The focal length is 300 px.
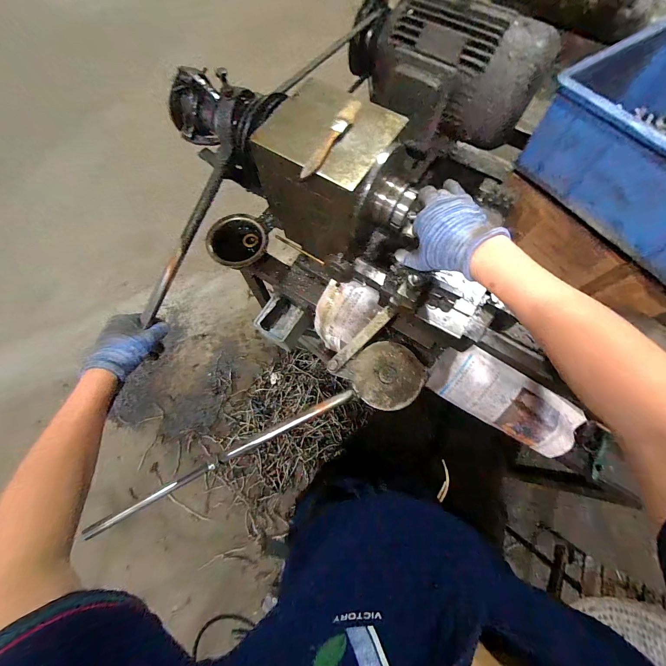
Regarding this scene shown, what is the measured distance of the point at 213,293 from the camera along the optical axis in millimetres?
1564

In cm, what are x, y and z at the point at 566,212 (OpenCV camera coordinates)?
(41.2, -21.3, 52.8)

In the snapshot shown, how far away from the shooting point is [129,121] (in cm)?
129.8

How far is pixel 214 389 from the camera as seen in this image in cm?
129.8

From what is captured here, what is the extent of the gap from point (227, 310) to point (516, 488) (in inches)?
58.43

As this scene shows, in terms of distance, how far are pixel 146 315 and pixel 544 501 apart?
146.0 centimetres

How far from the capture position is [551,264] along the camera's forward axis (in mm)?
612

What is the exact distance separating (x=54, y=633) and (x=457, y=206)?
49.4 centimetres

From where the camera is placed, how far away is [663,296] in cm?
48.7

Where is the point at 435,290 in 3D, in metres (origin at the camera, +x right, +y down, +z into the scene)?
(0.145, -0.060, 0.425)

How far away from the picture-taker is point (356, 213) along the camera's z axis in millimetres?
437

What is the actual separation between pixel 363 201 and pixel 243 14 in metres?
1.920

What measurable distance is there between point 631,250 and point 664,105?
33.0 cm

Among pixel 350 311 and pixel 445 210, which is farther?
pixel 350 311

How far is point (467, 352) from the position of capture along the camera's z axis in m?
0.585

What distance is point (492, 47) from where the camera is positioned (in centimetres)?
51.4

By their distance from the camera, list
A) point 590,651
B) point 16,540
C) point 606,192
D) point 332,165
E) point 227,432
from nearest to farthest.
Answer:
point 590,651 → point 16,540 → point 332,165 → point 606,192 → point 227,432

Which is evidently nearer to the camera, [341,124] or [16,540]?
[16,540]

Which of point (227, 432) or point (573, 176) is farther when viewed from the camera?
point (227, 432)

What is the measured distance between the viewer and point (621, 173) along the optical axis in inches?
17.11

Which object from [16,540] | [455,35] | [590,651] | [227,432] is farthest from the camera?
[227,432]

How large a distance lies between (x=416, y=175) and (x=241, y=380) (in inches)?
41.58

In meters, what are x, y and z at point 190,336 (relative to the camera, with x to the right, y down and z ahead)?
(-0.668, 0.015, 1.406)
